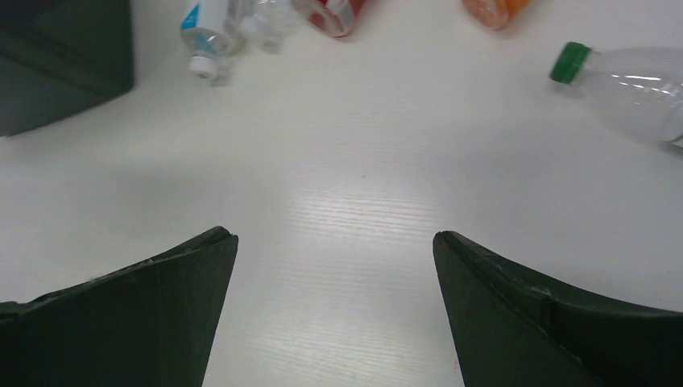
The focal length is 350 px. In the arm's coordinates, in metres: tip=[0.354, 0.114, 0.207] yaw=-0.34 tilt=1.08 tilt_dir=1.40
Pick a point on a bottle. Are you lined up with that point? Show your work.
Bottle: at (629, 80)
Going straight down, the gripper lands at: (396, 247)
Error right in the picture ≈ 0.207 m
Error up in the picture ≈ 0.144 m
Picture right, in the arm's axes = (cos(yaw), sin(yaw)) = (cos(-0.34), sin(-0.34)) = (0.943, -0.333)
Picture up, in the arm's axes = (-sin(yaw), cos(yaw)) = (0.333, 0.943)
Move = error right * picture right + error up * picture up = 0.207 * (0.943, -0.333) + 0.144 * (0.333, 0.943) = (0.243, 0.067) m
New position = tip + move = (0.354, 0.114) + (0.243, 0.067) = (0.597, 0.181) m
Distance to move = sqrt(0.243^2 + 0.067^2) = 0.252 m
Lined up (within 0.02 m)? 0.252 >= 0.02, so no
